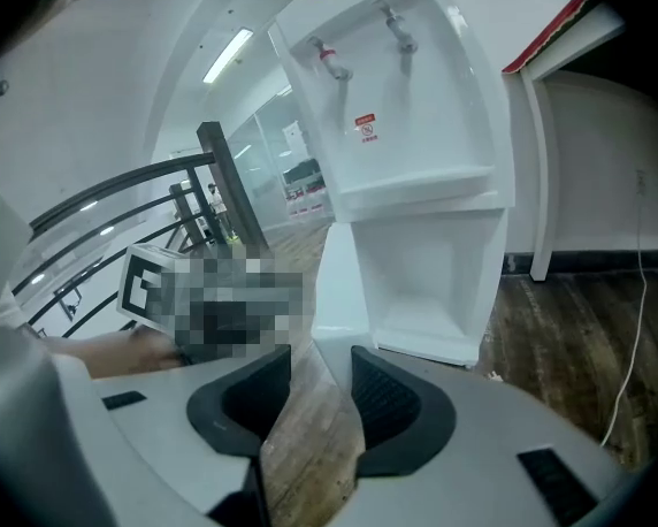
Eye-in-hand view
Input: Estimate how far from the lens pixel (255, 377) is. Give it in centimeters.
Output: 6.6cm.
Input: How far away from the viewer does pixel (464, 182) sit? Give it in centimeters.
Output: 18.7cm.
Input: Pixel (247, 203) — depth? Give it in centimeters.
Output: 125.6cm.
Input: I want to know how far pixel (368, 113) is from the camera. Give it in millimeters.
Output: 226mm.
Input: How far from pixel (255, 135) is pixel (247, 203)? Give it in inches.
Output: 104.7in.
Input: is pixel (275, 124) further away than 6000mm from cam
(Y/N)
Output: N.
